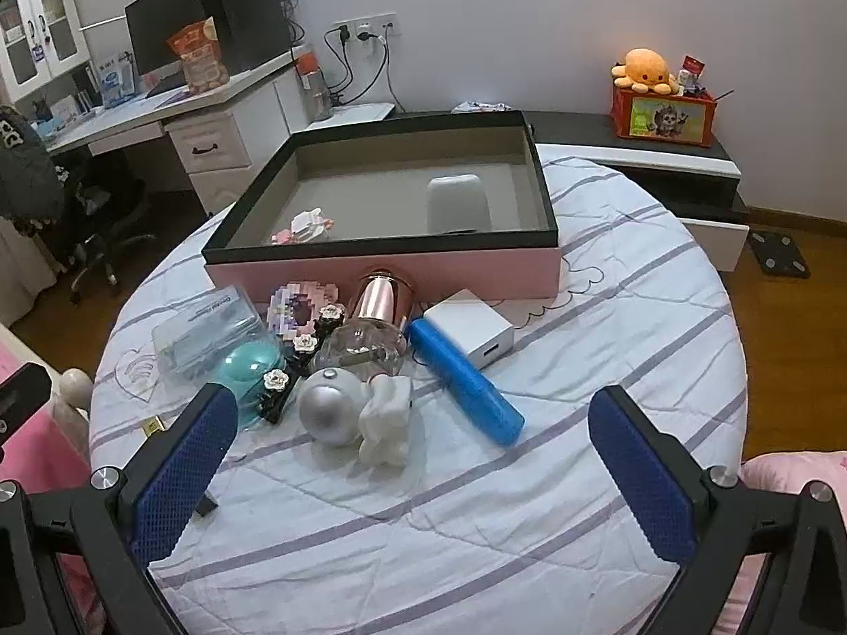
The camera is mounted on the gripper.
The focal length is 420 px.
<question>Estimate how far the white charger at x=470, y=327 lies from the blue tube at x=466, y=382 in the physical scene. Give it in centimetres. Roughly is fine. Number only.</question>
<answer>4</answer>
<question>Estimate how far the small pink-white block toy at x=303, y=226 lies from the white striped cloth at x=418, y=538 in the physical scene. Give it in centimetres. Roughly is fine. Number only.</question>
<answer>27</answer>
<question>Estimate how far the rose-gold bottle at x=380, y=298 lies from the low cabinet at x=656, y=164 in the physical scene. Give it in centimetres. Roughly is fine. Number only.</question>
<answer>106</answer>
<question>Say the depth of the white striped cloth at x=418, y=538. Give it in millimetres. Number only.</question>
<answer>183</answer>
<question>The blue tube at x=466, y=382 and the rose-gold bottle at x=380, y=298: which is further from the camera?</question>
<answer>rose-gold bottle</answer>
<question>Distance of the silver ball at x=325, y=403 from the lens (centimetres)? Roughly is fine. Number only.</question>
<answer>22</answer>
